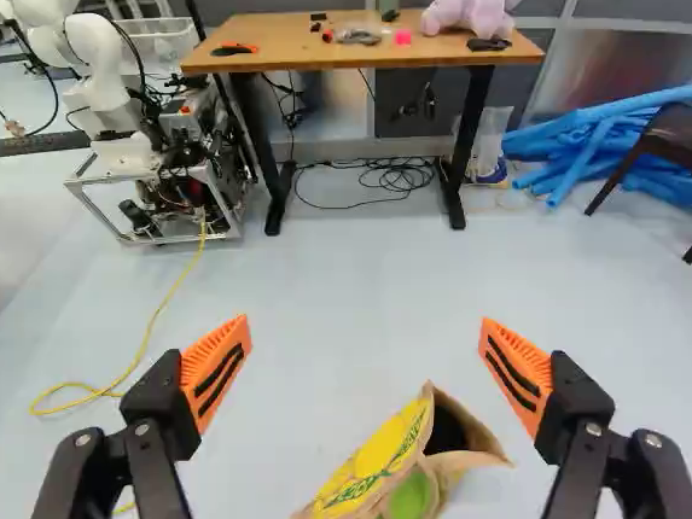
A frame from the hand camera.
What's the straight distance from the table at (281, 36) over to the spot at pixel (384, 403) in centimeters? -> 124.0 centimeters.
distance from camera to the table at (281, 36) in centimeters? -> 97.1 centimeters.
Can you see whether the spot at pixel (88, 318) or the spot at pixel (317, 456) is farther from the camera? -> The spot at pixel (88, 318).
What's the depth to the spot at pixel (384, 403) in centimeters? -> 89.6 centimeters.
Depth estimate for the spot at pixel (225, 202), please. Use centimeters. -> 116.4 centimeters.
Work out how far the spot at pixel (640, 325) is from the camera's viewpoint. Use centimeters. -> 98.9 centimeters.
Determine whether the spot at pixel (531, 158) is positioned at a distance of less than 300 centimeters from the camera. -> Yes.
